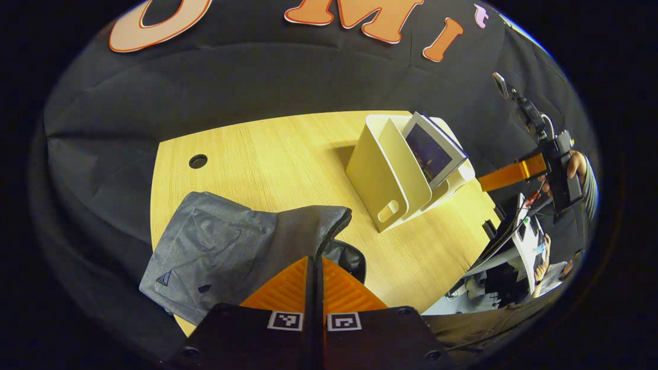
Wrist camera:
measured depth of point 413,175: 420 mm
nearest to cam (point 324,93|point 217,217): Point 217,217
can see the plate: No
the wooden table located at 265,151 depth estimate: 535 mm
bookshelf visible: Yes
